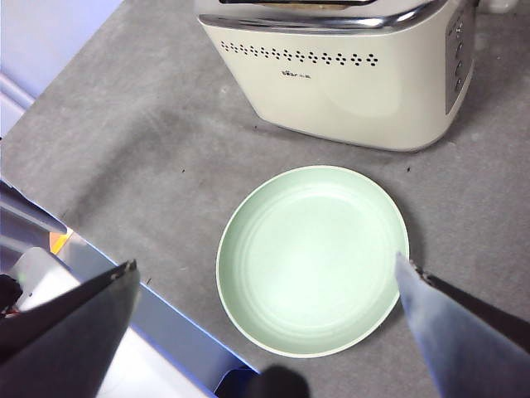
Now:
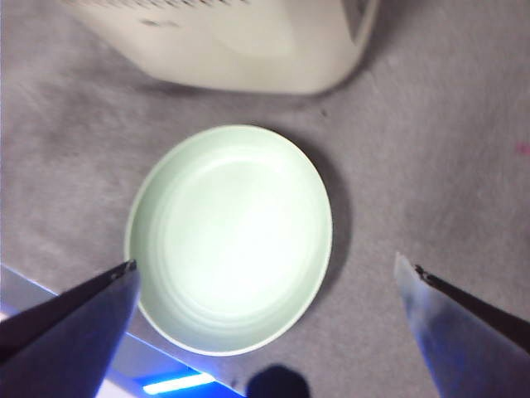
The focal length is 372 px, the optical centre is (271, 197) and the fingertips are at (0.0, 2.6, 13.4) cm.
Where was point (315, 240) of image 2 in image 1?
[389, 274]
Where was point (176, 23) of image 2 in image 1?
[309, 76]
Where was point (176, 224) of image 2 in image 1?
[262, 240]
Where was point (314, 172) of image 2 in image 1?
[396, 215]
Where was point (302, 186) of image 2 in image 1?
[382, 226]
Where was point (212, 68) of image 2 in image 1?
[322, 117]
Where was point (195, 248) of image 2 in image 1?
[275, 263]
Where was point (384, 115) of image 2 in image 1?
[463, 179]
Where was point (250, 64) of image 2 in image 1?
[357, 118]
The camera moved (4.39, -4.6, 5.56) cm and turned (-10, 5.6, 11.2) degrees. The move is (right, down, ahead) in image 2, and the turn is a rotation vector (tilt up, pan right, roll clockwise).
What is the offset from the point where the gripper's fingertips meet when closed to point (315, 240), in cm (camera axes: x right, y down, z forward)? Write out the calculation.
Same point in image 1: (389, 274)
Lens distortion: small
Without the rotation = (389, 274) rotated by (10, -5.6, -11.2) degrees = (355, 187)
Shift in y = 187 - 240 = -53 px
Pixels from centre = 187 - 197 = -10 px
Depth = (focal length * move down - pixels from centre * move ahead) / shift = (372 * (-4.6) - (-10) * 5.56) / (-53) = (-1711.2 - (-55.6)) / (-53) = -1655.6 / (-53) = 31.2 cm
Right of the camera = (x - centre x) * depth / focal length = (315 - 271) * 31.2 / 372 = 3.7 cm
Down from the camera = (y - centre y) * depth / focal length = (240 - 197) * 31.2 / 372 = 3.6 cm
Offset = (right, down, depth) - fingertips = (3.7, 3.6, 31.2) - (0.0, 2.6, 13.4) = (3.7, 1.0, 17.8) cm
If I closed now, would that point be between the fingertips? no
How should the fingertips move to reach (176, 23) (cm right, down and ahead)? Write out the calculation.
Same point in image 1: (309, 76)
Lens distortion: small
Without the rotation = (309, 76) rotated by (10, -5.6, -11.2) degrees = (241, -2)
Shift in x = 241 - 176 = 65 px
Pixels from centre = 241 - 271 = -30 px
Depth = (focal length * move right - pixels from centre * move ahead) / shift = (372 * 4.39 - (-30) * 5.56) / 65 = (1633.08 - (-166.8)) / 65 = 1799.88 / 65 = 27.7 cm
Right of the camera = (x - centre x) * depth / focal length = (176 - 271) * 27.7 / 372 = -7.1 cm
Down from the camera = (y - centre y) * depth / focal length = (23 - 197) * 27.7 / 372 = -13.0 cm
Offset = (right, down, depth) - fingertips = (-7.1, -13.0, 27.7) - (0.0, 2.6, 13.4) = (-7.1, -15.6, 14.3) cm
If I closed now, would that point be between the fingertips? no
